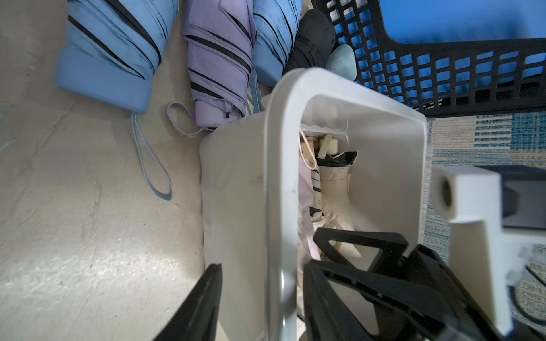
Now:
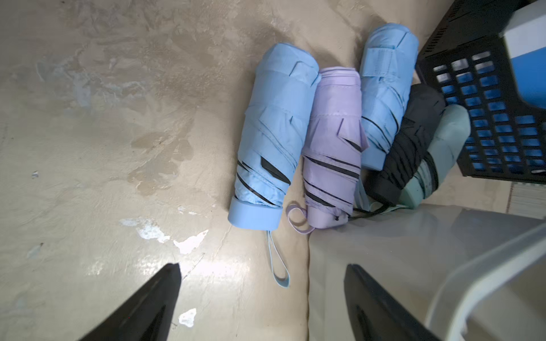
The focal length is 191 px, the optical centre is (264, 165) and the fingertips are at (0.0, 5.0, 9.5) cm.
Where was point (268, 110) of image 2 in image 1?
out of view
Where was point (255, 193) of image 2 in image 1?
[94, 40]
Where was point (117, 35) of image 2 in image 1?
out of view
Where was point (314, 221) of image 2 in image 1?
[202, 118]
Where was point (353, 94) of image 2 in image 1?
out of view
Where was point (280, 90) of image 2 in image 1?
out of view
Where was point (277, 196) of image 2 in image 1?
[138, 59]
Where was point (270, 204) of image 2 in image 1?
[125, 66]
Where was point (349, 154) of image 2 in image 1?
[235, 33]
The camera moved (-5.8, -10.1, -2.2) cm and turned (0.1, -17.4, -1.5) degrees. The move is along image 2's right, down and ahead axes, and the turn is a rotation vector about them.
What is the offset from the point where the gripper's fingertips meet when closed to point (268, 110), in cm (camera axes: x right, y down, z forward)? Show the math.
Match in image 1: out of view, so can't triangulate
Depth by eye ≈ 16.1 cm
Right of the camera ≈ 0.3 cm
Down from the camera ≈ -4.3 cm
Offset = (right, down, depth) − fingertips = (0.3, -4.3, 16.1) − (0.0, 5.0, 9.5) = (0.3, -9.3, 6.6) cm
Between the fingers? no
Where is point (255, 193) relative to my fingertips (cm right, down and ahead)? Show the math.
Match in image 1: (94, 40)
Lens distortion: small
Corrected for the turn = (94, 40) rotated by (-0.1, 17.4, 1.5) degrees = (180, 60)
Disparity in y = 60 − 193 = -133 px
Pixels from centre = 60 − 165 = -105 px
Depth = (focal length × move down − pixels from centre × move ahead) / disparity = (191 × (-10.1) − (-105) × (-2.2)) / (-133) = (-1929.1 − 231) / (-133) = -2160.1 / (-133) = 16.2 cm
Right of the camera ≈ -0.8 cm
Down from the camera ≈ 2.2 cm
Offset = (right, down, depth) − fingertips = (-0.8, 2.2, 16.2) − (0.0, 5.0, 9.5) = (-0.8, -2.8, 6.7) cm
Between the fingers? no
